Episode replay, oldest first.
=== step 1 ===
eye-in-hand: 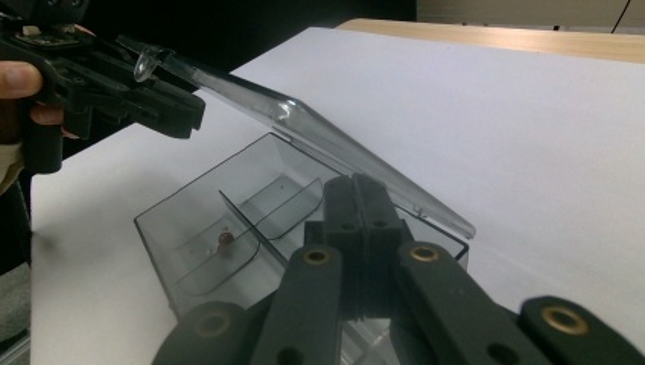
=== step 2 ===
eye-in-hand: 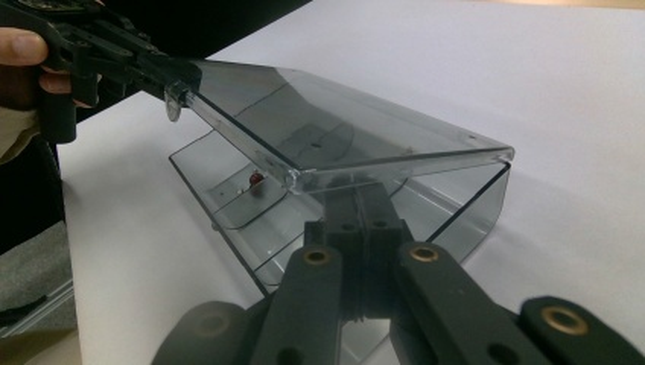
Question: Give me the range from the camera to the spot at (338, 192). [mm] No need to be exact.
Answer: Its depth is about 98 mm.

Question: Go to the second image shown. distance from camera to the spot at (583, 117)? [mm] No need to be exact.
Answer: About 218 mm from the camera.

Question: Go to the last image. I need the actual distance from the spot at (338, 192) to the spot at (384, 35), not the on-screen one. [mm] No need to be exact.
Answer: Roughly 355 mm.

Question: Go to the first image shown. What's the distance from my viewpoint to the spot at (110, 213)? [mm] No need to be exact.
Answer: 329 mm from the camera.

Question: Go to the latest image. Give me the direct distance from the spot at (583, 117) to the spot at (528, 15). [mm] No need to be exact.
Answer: roughly 178 mm

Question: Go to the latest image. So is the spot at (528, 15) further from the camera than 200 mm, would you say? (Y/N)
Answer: Y

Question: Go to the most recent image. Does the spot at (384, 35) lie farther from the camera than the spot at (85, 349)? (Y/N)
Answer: Y

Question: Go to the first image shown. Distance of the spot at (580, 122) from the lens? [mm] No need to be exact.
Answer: The depth is 246 mm.

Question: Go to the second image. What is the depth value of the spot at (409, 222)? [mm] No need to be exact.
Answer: I'd estimate 195 mm.

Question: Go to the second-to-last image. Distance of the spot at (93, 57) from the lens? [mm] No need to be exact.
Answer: Around 235 mm.

